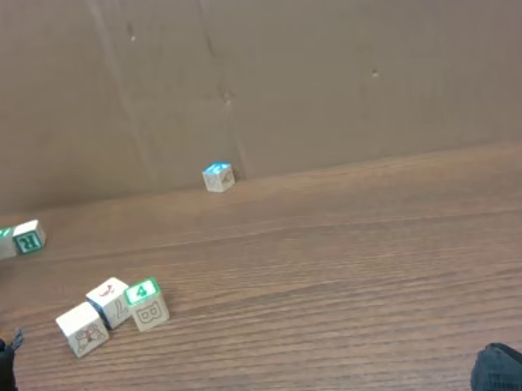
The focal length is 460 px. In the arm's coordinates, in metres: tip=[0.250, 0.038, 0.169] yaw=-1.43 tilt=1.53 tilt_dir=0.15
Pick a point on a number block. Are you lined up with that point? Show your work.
Number block: pixel (144, 299)
Where the gripper would land, going straight down: below the image
Gap right in the image ~ -0.136 m
Gap up in the image ~ 0.243 m
Image right, in the arm's axes = (cos(yaw), sin(yaw)) = (cos(-1.43), sin(-1.43)) = (0.140, -0.990)
Image up, in the arm's axes = (-sin(yaw), cos(yaw)) = (0.990, 0.140)
Move = gap right * image right + gap up * image up = -0.136 * (0.140, -0.990) + 0.243 * (0.990, 0.140) = (0.222, 0.169) m
Goal = tip + move = (0.250, 0.038) + (0.222, 0.169) = (0.472, 0.207) m
Length of the move = sqrt(0.222**2 + 0.169**2) = 0.279 m
Lined up (within 0.02 m)? 0.279 >= 0.02, so no
